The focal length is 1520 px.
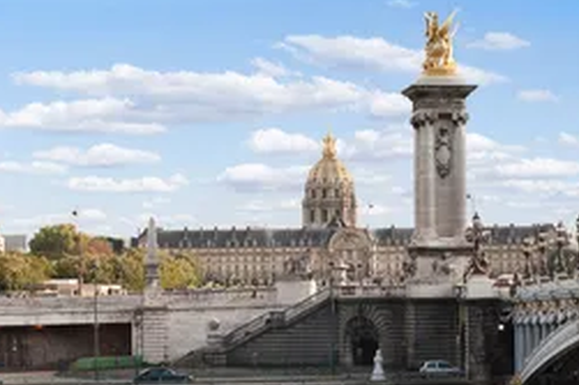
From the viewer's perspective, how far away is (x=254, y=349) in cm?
7890

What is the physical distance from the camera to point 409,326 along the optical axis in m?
77.4

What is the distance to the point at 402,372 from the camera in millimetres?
76010

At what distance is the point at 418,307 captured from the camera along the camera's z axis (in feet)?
253

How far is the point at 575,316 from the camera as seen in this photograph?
59376 millimetres

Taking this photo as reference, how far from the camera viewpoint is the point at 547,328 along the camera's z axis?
65335 mm

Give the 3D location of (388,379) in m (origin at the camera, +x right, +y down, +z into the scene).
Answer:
(4.57, 8.60, 69.72)

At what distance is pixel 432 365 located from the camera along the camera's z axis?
73522 millimetres

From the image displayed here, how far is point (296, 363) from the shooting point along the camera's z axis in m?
78.5

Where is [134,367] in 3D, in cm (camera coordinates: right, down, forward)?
(-805, 913, 7906)

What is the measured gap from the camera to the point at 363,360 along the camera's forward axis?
79548 millimetres

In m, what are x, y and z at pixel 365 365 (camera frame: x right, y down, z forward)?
(3.99, 9.07, 79.47)
